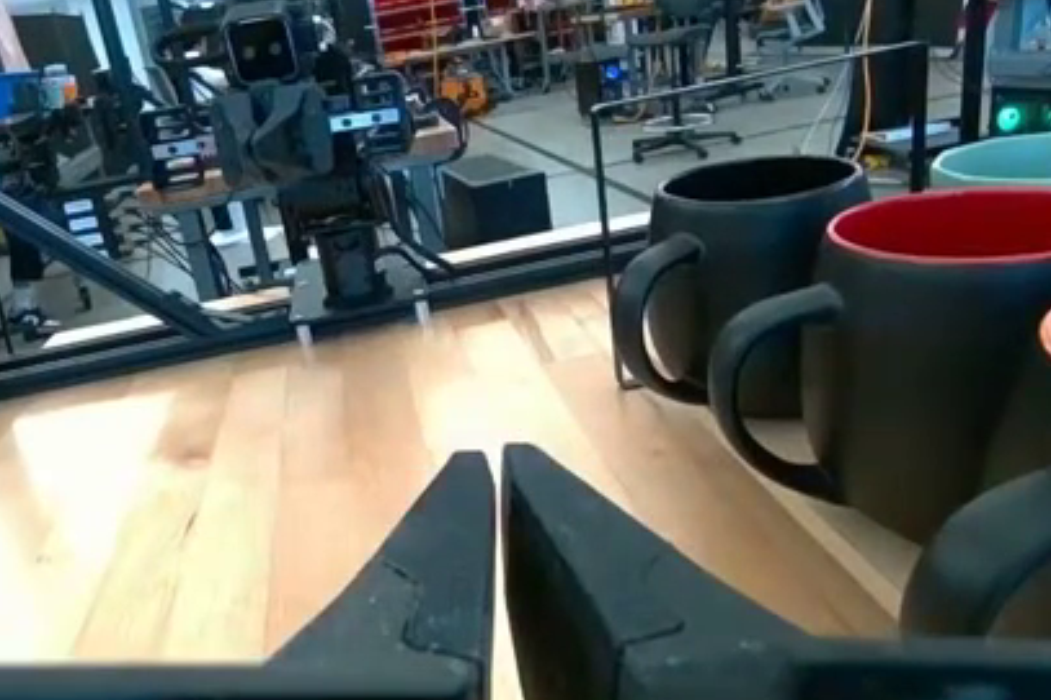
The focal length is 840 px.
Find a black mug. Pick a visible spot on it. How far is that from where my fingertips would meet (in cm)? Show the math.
Where the fingertips would meet: pixel (489, 502), depth: about 10.9 cm
Black mug: pixel (948, 264), depth: about 26.1 cm
Ahead = object depth - fingertip depth = 26.1 - 10.9 = 15.2 cm
Right of the fingertips: about 15.9 cm
Down from the fingertips: about -4.8 cm
Distance = sqrt(ahead^2 + right^2 + down^2) = sqrt(15.2^2 + 15.9^2 + (-4.8)^2) = 22.5 cm
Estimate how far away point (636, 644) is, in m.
0.061
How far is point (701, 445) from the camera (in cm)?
46.7
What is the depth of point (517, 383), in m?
0.586
